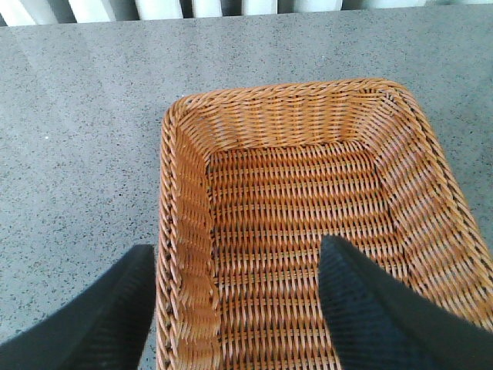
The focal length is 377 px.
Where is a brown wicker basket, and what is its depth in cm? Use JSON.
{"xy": [285, 94], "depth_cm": 37.5}
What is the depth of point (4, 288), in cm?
33.8
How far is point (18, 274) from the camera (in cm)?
34.5
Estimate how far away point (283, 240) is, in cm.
35.1
